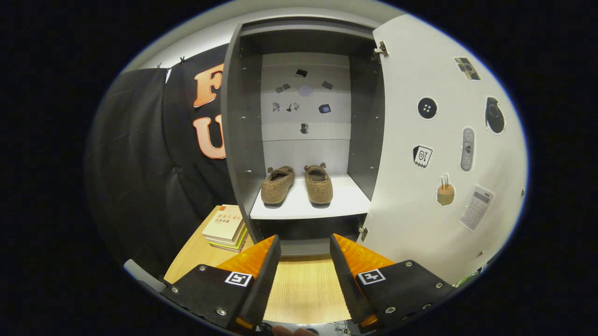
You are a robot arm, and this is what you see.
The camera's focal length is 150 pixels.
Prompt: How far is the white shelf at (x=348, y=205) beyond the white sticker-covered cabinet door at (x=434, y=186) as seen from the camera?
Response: 0.228 meters.

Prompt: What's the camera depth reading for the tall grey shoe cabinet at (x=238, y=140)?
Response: 0.333 meters.

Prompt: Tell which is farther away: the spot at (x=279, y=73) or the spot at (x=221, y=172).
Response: The spot at (x=221, y=172).

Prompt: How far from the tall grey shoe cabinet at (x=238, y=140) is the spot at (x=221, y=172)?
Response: 0.611 meters.

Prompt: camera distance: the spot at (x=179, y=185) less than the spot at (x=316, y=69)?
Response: No.

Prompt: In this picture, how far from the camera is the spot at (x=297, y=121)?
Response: 0.552 meters.

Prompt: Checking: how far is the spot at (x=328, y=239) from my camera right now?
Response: 0.496 meters.

